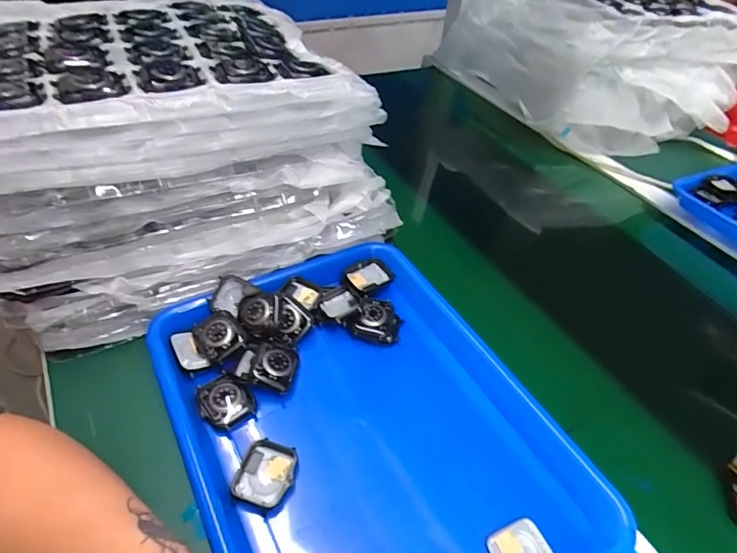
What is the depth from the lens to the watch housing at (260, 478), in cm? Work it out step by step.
Opposite edges: (279, 443), (255, 506)
Physical span parallel to the image plane ≈ 4.8 cm
Span in the image = √((279 - 255)² + (506 - 443)²) = 67 px
Focal length ≈ 460 px
Depth = focal length × physical span / span in the image = 460 × 4.8 / 67 = 33.0 cm
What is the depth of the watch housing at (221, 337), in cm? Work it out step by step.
Opposite edges: (198, 352), (237, 322)
Physical span parallel to the image plane ≈ 4.2 cm
Span in the image = √((237 - 198)² + (352 - 322)²) = 49 px
Depth = focal length × physical span / span in the image = 460 × 4.2 / 49 = 39.4 cm
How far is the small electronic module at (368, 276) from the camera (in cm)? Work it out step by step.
Opposite edges: (347, 285), (386, 267)
Physical span parallel to the image plane ≈ 4.3 cm
Span in the image = √((386 - 347)² + (285 - 267)²) = 43 px
Depth = focal length × physical span / span in the image = 460 × 4.3 / 43 = 46.0 cm
